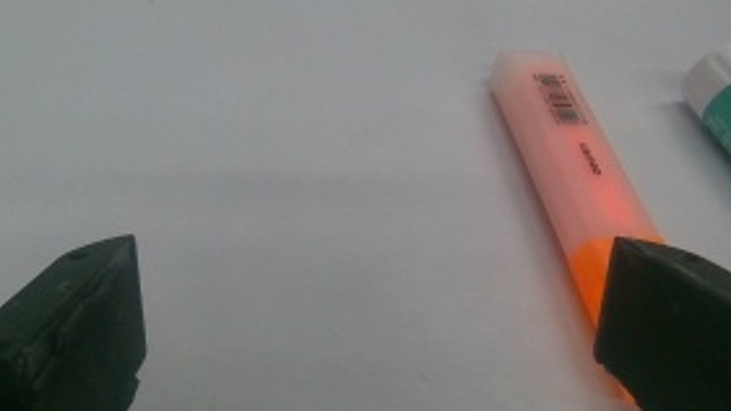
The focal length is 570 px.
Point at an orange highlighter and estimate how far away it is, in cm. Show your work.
Location: (581, 185)
Opposite edges: (539, 194), (615, 161)
Span in the image = sqrt((615 - 539)^2 + (194 - 161)^2) = 83 px
Physical span ≈ 2.3 cm
Distance = focal length * physical span / span in the image = 570 * 2.3 / 83 = 15.8 cm
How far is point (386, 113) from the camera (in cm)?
18.6
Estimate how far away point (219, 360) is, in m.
0.133
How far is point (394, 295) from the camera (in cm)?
14.7
